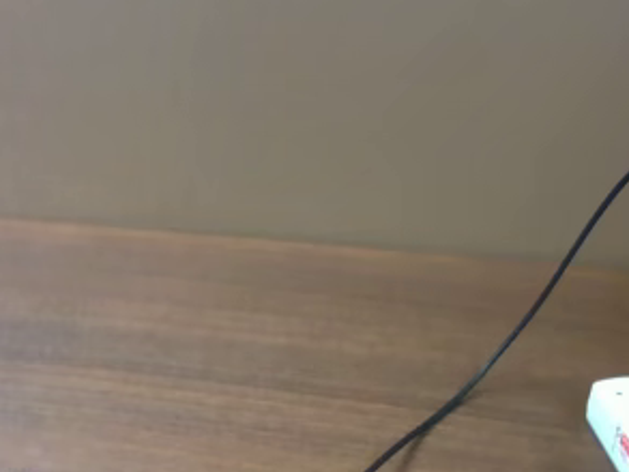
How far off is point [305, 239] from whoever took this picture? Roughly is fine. 26 inches.
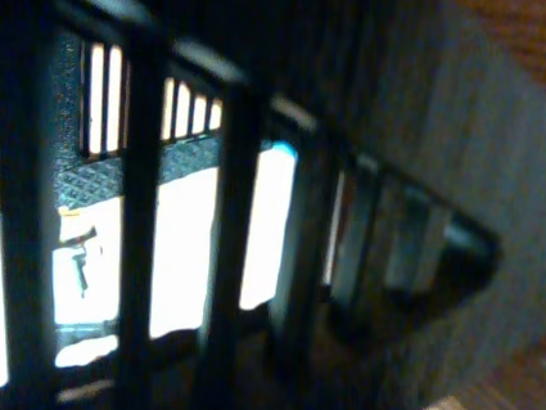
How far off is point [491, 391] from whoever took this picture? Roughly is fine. 3 inches.
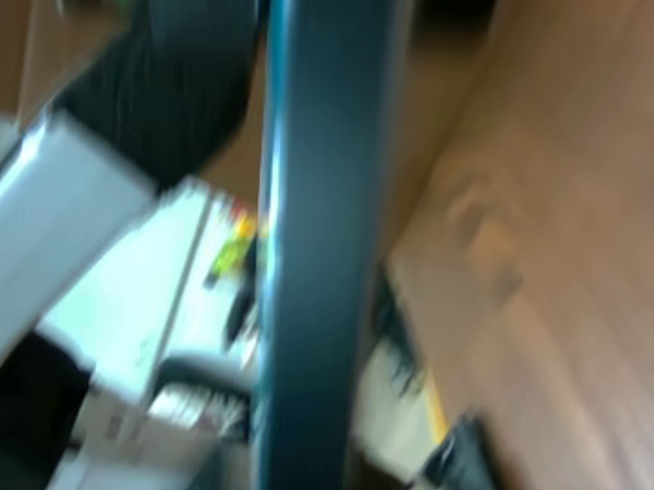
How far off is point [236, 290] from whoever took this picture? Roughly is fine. 96 inches.
